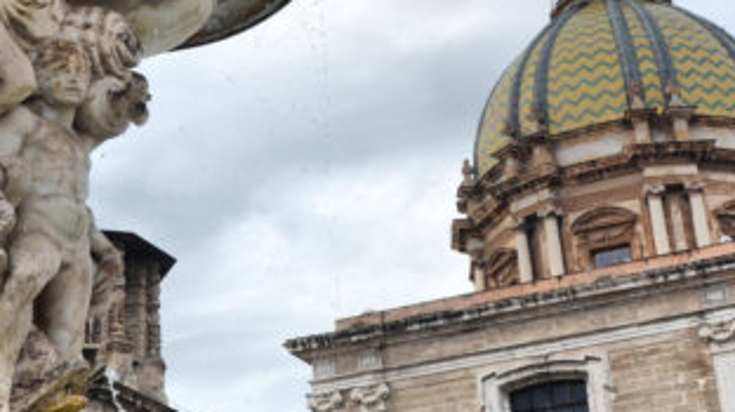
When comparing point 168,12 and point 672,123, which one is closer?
point 168,12

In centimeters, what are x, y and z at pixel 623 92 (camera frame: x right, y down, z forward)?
(577, -255, 3072)

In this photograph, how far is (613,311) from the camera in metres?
22.4

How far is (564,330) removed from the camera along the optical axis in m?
22.6

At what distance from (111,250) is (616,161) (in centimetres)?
2547

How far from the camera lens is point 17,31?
465 centimetres

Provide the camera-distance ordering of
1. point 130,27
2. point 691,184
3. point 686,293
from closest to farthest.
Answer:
point 130,27 < point 686,293 < point 691,184

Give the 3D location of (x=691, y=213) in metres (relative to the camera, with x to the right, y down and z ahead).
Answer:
(6.89, 0.16, 28.87)

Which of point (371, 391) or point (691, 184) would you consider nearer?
point (371, 391)

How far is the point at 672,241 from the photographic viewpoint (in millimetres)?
28329

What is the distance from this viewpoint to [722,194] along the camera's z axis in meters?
29.6

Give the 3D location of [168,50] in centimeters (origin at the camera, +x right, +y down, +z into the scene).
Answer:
(-84, -66, 573)

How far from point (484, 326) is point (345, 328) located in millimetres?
2553

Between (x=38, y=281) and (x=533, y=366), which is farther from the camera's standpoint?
(x=533, y=366)

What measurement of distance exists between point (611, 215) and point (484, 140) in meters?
4.72

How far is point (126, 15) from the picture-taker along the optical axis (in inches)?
207

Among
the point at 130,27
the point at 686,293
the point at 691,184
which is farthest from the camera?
the point at 691,184

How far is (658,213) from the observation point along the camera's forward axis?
94.1ft

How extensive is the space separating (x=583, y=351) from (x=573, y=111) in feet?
32.3

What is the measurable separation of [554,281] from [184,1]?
18738 mm

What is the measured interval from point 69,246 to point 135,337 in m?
29.4

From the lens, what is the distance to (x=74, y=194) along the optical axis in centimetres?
462

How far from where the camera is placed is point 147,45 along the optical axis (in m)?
5.54
